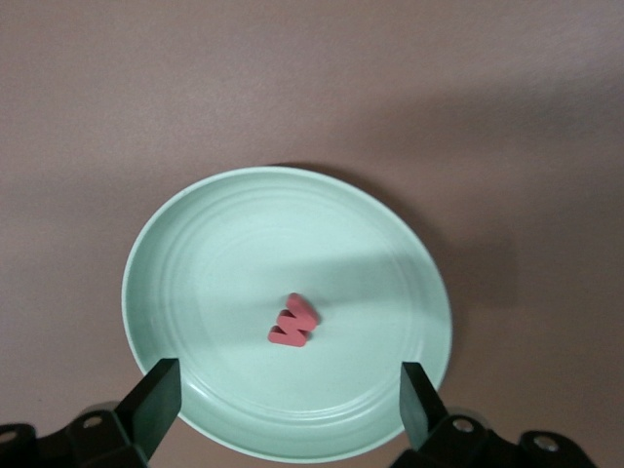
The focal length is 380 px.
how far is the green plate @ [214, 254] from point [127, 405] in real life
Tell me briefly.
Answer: It comes to 5.1 inches.
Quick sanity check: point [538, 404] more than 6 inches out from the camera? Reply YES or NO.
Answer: YES
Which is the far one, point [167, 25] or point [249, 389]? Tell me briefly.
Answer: Point [249, 389] is further.
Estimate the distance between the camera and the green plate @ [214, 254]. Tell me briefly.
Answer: 9.5 inches from the camera.
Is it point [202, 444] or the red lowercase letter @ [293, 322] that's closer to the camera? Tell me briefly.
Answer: the red lowercase letter @ [293, 322]
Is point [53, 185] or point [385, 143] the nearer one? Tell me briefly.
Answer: I'd say point [385, 143].
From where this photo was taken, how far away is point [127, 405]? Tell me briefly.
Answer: Point [127, 405] sits about 4.7 inches away.
